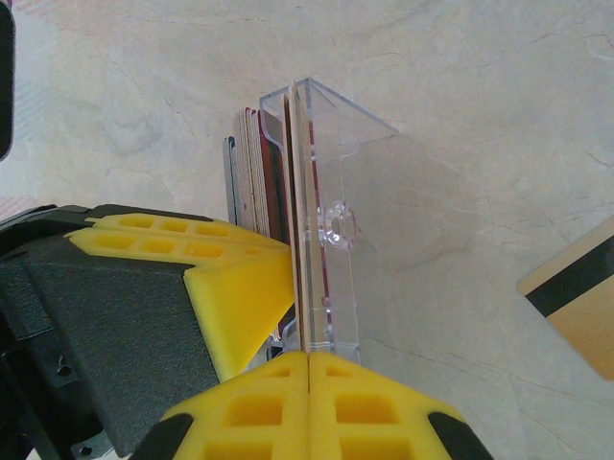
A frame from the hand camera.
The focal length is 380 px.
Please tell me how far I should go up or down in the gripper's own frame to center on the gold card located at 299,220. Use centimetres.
up: 3.2
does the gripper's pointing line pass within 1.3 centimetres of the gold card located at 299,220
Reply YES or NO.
NO
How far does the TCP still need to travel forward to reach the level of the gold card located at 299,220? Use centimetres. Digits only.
2.1
